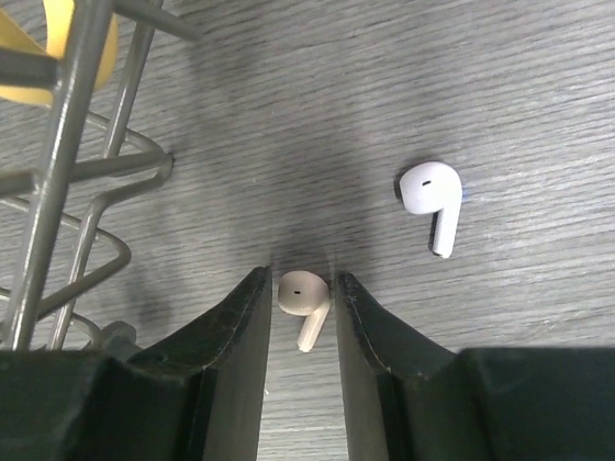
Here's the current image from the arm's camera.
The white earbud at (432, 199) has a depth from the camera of 13 centimeters.
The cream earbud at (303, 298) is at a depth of 15 centimeters.
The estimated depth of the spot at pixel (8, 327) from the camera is 7 centimeters.
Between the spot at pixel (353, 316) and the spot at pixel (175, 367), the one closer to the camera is the spot at pixel (175, 367).
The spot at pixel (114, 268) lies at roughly 10 centimeters from the camera.
